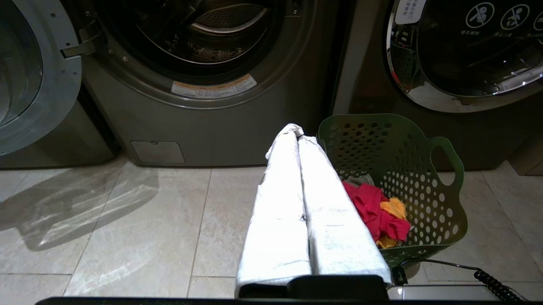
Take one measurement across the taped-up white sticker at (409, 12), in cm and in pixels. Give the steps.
Physical size ≈ 5.3 cm
Edges: (396, 12), (421, 12)
Size in the image = 421 - 396 = 25 px
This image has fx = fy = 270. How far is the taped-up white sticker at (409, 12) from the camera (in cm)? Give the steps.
Distance from the camera = focal length · physical size / size in the image = 270 · 5.3 / 25 = 57.2 cm
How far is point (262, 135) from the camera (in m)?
0.884
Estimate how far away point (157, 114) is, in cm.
79.4
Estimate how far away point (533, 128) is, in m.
0.830
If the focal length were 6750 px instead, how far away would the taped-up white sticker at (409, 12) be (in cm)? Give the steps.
Distance from the camera = focal length · physical size / size in the image = 6750 · 5.3 / 25 = 1431.0 cm
